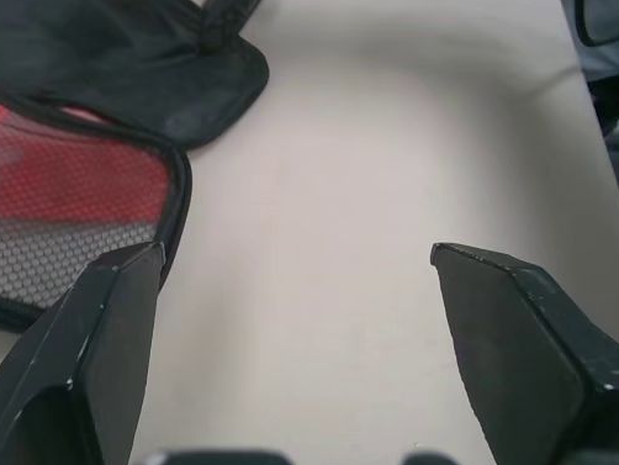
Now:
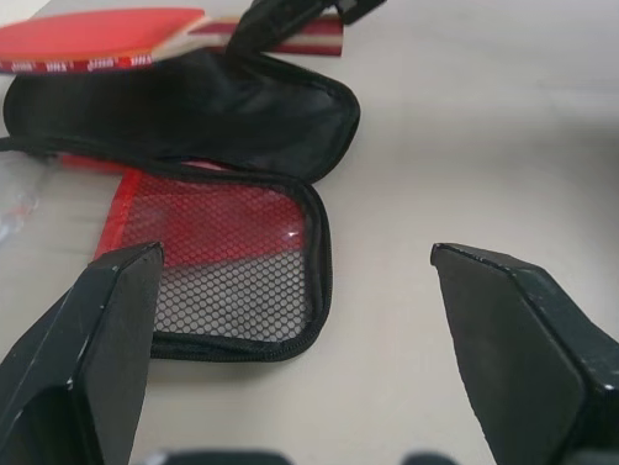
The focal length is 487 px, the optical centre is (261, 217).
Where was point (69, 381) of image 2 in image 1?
on the gripper
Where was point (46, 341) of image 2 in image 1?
on the gripper
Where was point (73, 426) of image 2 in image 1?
on the gripper
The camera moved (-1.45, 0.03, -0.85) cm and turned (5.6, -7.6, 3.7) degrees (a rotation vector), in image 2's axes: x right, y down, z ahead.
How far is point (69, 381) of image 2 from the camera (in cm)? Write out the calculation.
Match in image 1: it moves with the camera, so can't triangulate
Depth ~ 5.9 cm
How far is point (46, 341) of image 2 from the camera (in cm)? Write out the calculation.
Match in image 1: it moves with the camera, so can't triangulate
Depth ~ 6.4 cm
